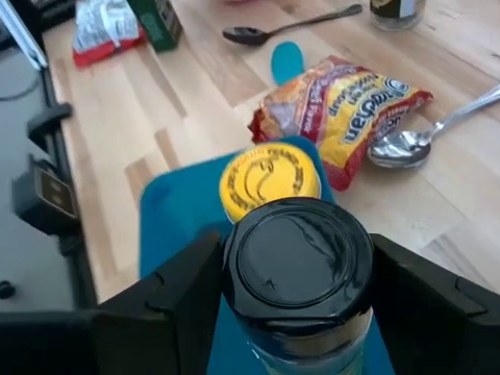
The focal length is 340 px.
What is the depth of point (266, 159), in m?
0.17
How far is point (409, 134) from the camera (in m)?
0.28
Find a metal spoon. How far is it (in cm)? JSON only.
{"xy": [401, 151], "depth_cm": 26.6}
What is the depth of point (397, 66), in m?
0.34
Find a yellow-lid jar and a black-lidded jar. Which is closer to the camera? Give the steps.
Yellow-lid jar: at (269, 175), depth: about 16.2 cm
Black-lidded jar: at (297, 285), depth: about 8.6 cm
Comparison: 8.6 < 16.2
Closer: black-lidded jar
